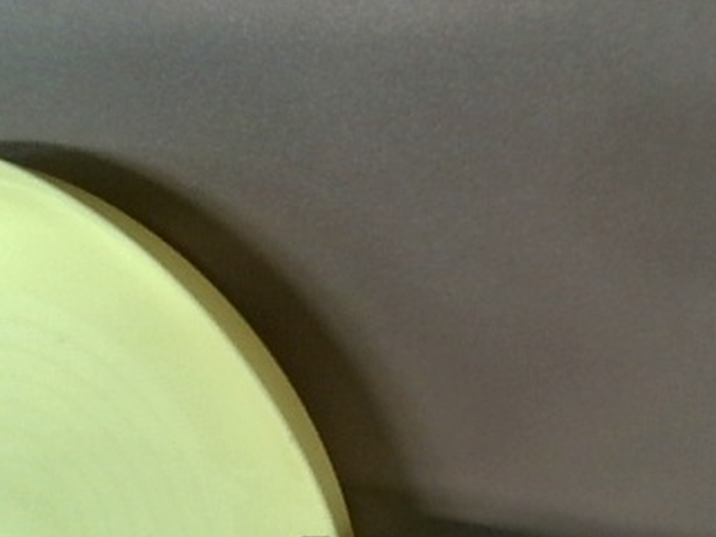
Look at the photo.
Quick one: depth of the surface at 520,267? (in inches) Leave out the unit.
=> 5.6
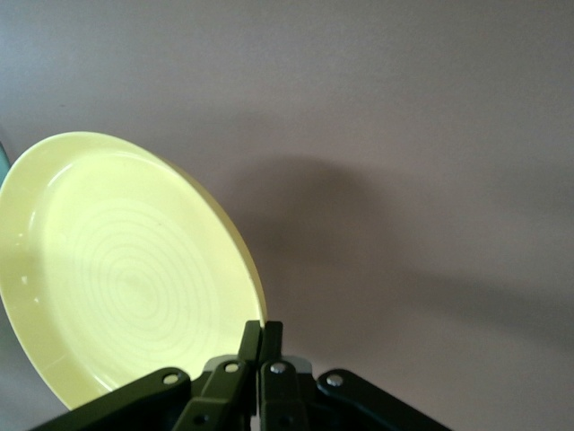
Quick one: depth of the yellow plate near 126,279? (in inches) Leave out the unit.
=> 8.0
